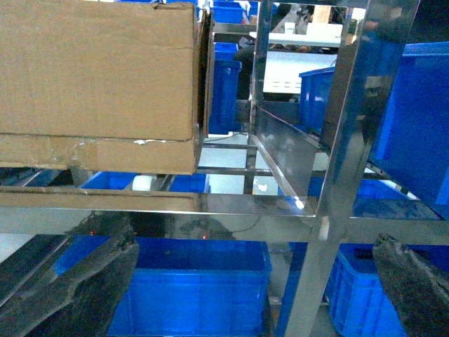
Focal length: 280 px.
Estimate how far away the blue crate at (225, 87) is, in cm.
73.5
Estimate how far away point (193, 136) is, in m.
0.342
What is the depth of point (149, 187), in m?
0.336
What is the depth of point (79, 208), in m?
0.288
